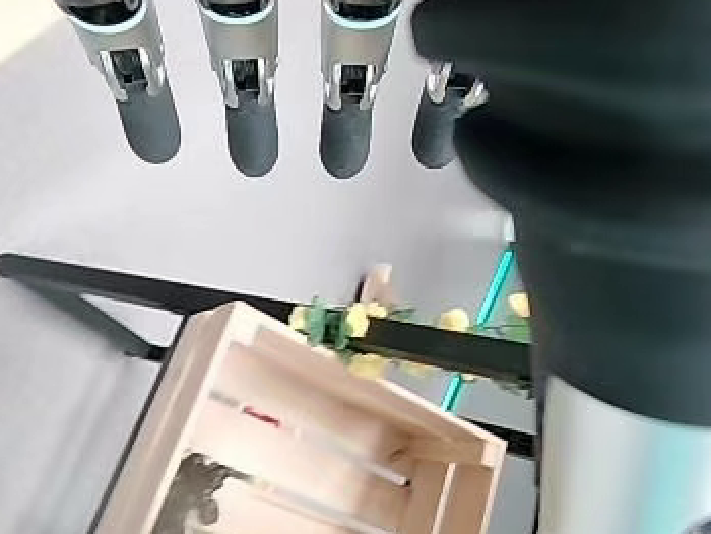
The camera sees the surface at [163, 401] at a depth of 62.5 centimetres.
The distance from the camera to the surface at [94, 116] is 115.0 centimetres.
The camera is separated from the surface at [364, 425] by 80.5 centimetres.
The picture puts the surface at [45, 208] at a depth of 107.5 centimetres.
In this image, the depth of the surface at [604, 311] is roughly 6.7 centimetres.
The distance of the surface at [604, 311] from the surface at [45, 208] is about 114.3 centimetres.
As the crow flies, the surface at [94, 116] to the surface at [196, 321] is 61.0 centimetres.
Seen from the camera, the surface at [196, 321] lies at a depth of 69.8 centimetres.
